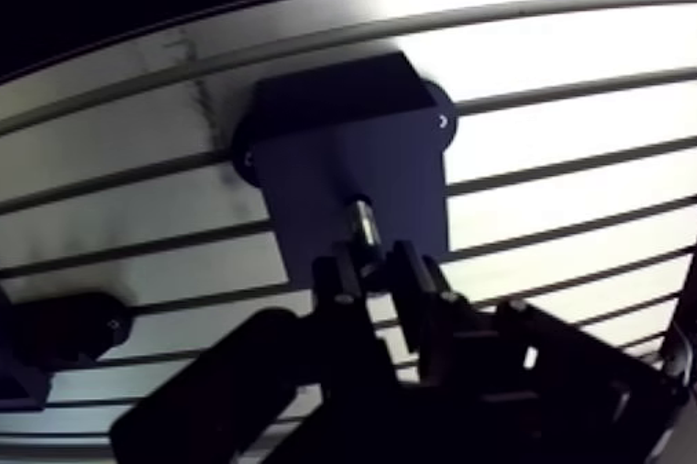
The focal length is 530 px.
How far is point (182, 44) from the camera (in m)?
0.25
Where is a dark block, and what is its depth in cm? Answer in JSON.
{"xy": [349, 139], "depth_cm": 19.9}
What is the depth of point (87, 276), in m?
0.33
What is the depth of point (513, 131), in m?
0.27
